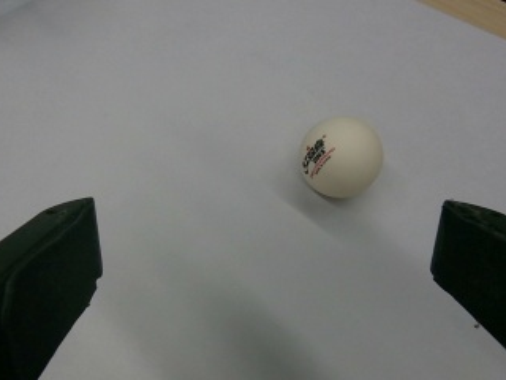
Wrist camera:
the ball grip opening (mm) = 37
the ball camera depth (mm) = 152
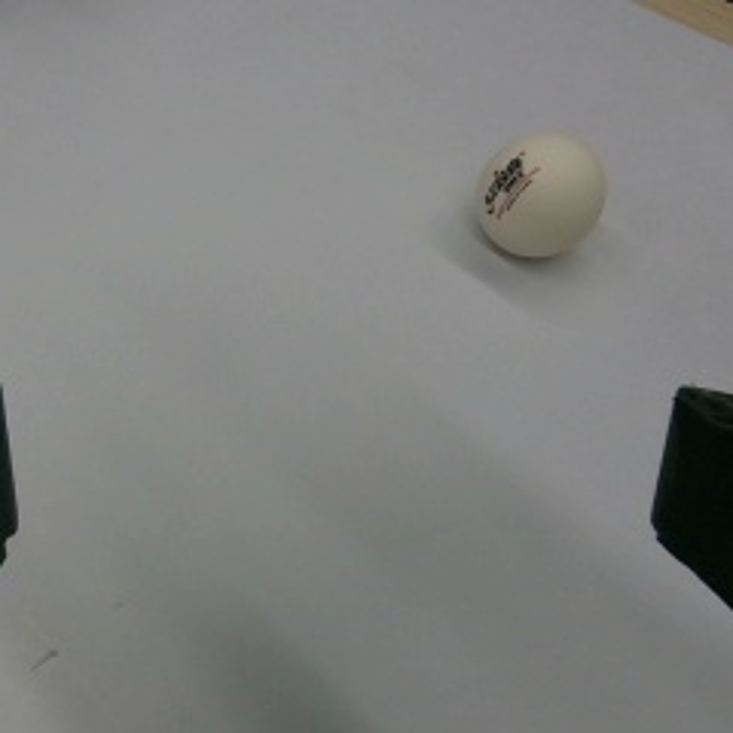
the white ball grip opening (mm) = 39
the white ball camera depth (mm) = 201
